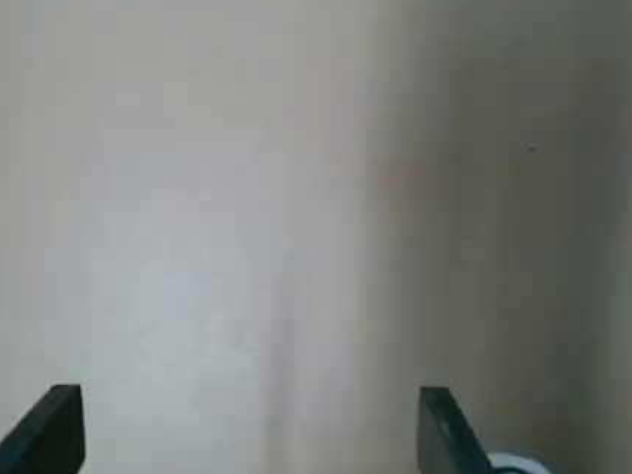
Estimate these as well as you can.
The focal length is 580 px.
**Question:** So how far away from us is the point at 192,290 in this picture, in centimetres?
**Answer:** 63.6 cm

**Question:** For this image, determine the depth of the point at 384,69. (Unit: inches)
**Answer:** 24.5 in

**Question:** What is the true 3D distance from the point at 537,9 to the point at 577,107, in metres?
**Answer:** 0.115 m

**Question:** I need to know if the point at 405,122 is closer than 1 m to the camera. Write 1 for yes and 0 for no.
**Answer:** 1

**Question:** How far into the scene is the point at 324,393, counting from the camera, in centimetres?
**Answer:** 65.3 cm

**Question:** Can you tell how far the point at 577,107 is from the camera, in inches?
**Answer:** 24.9 in

